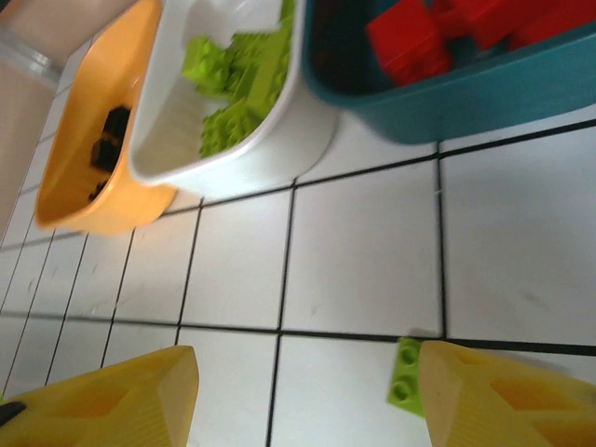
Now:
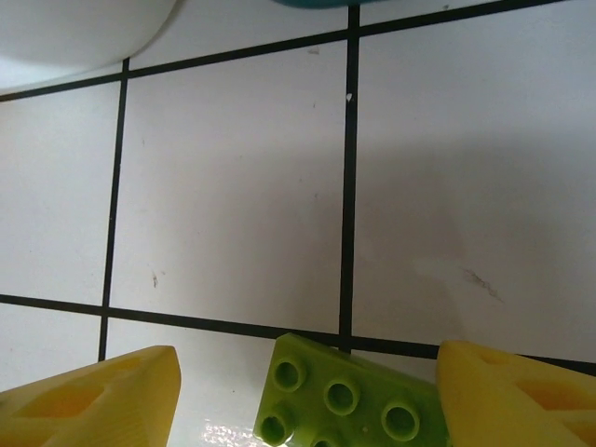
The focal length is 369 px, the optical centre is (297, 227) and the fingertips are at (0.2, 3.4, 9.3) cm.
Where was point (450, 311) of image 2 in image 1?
[514, 319]
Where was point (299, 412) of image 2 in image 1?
[416, 380]
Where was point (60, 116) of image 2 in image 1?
[254, 213]
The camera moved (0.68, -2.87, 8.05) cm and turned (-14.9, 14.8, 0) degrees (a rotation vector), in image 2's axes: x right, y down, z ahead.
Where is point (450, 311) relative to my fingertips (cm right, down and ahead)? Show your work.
Same point in image 1: (514, 319)
Lens distortion: small
With the camera's turn undone = (514, 319) rotated by (14.9, -14.8, 0) degrees = (396, 216)
Shift in y = 216 − 311 = -95 px
Pixels from centre = 216 − 227 = -11 px
Depth = (focal length × move down − pixels from centre × move ahead) ÷ shift = (369 × (-2.87) − (-11) × 8.05) ÷ (-95) = (-1059.03 − (-88.55)) ÷ (-95) = -970.48 ÷ (-95) = 10.2 cm
Right of the camera = (x − centre x) × depth ÷ focal length = (450 − 297) × 10.2 ÷ 369 = 4.2 cm
Down from the camera = (y − centre y) × depth ÷ focal length = (311 − 227) × 10.2 ÷ 369 = 2.3 cm
Offset = (right, down, depth) − fingertips = (4.2, 2.3, 10.2) − (0.2, 3.4, 9.3) = (4.0, -1.1, 0.9) cm
Between the fingers? maybe
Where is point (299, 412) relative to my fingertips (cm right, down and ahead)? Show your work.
Same point in image 1: (416, 380)
Lens distortion: small
With the camera's turn undone = (416, 380) rotated by (14.9, -14.8, 0) degrees = (312, 272)
Shift in y = 272 − 412 = -140 px
Pixels from centre = 272 − 227 = 45 px
Depth = (focal length × move down − pixels from centre × move ahead) ÷ shift = (369 × (-2.87) − 45 × 8.05) ÷ (-140) = (-1059.03 − 362.25) ÷ (-140) = -1421.28 ÷ (-140) = 10.2 cm
Right of the camera = (x − centre x) × depth ÷ focal length = (299 − 297) × 10.2 ÷ 369 = 0.1 cm
Down from the camera = (y − centre y) × depth ÷ focal length = (412 − 227) × 10.2 ÷ 369 = 5.1 cm
Offset = (right, down, depth) − fingertips = (0.1, 5.1, 10.2) − (0.2, 3.4, 9.3) = (-0.1, 1.7, 0.9) cm
Between the fingers? no
